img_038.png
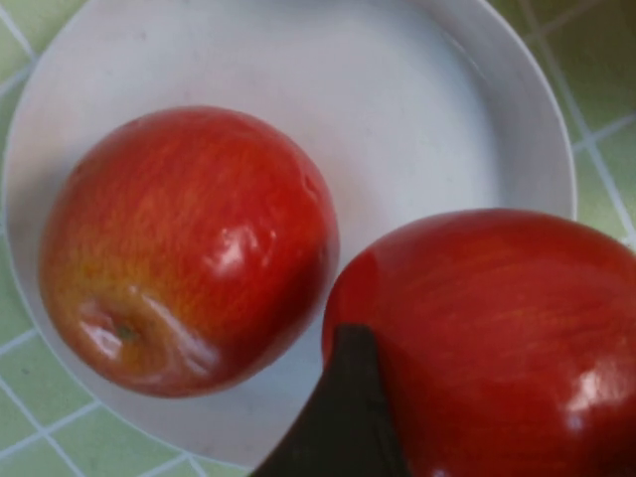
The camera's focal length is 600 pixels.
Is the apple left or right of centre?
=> left
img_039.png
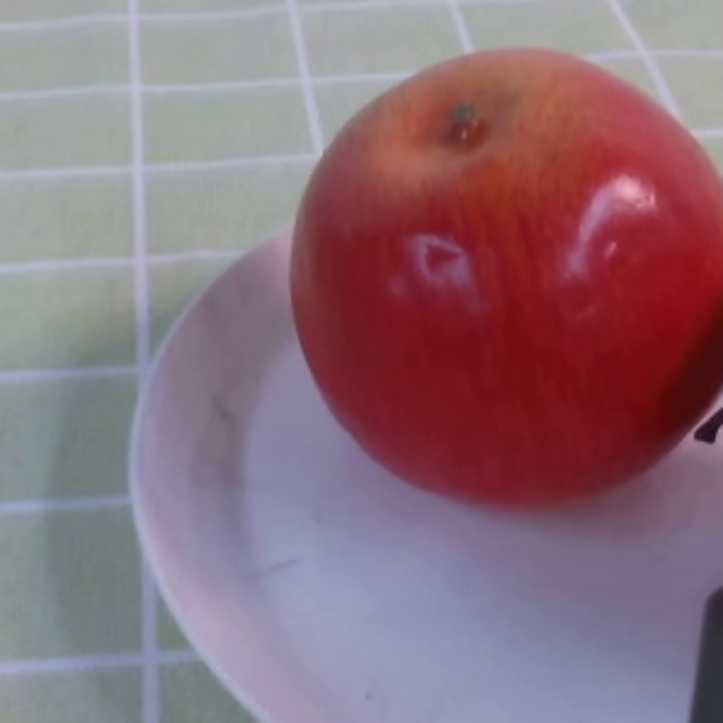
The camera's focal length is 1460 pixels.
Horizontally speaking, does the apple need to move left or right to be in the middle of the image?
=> left
